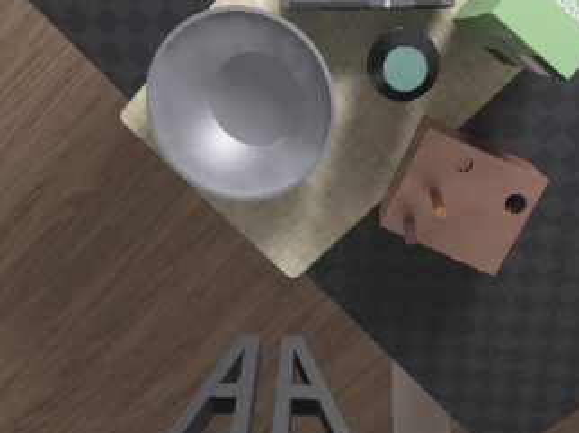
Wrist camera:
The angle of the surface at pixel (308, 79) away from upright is 37°.
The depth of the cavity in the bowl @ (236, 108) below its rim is 6.4 cm.
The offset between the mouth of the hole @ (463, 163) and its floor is 1.0 cm.
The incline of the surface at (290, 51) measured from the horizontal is 54°.
